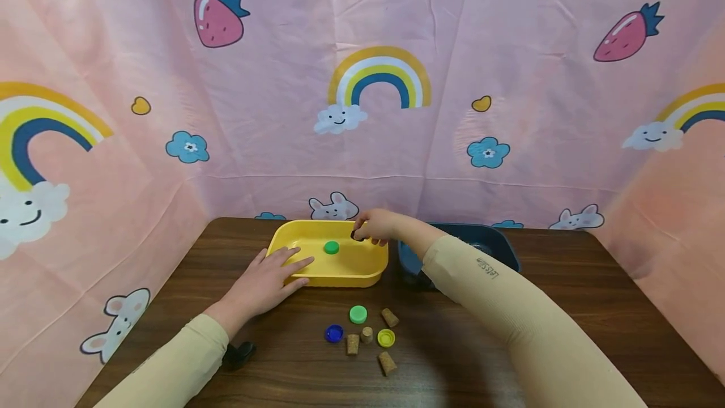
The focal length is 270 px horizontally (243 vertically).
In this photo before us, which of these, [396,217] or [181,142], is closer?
[396,217]

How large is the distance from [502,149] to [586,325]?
39.7cm

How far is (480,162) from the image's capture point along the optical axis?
1.911 ft

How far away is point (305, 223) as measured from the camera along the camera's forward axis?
2.132 ft

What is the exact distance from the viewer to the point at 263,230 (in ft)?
2.299

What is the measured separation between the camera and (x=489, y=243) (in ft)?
2.036

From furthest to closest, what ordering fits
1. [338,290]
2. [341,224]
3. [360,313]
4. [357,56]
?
[341,224], [338,290], [360,313], [357,56]

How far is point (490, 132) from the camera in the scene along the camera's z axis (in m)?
0.537

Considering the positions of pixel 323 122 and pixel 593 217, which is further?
pixel 593 217

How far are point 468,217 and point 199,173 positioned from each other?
65.7 centimetres

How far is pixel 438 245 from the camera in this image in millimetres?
380

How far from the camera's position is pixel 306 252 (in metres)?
0.618

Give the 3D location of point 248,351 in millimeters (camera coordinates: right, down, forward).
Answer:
(-200, 265, 436)

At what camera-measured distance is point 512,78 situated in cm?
46.8

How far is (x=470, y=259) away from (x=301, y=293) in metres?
0.354

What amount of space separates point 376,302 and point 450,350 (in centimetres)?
15.6

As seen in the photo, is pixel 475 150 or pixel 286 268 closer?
pixel 286 268

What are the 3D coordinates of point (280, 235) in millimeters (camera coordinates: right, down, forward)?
(-208, 81, 613)

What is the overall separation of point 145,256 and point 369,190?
0.449 m

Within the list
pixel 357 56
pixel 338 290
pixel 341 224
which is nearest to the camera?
pixel 357 56

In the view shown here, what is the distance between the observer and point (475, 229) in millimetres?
636

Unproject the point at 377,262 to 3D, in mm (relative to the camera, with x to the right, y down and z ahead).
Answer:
(11, 155, 634)

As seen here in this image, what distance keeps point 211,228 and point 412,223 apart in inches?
20.83
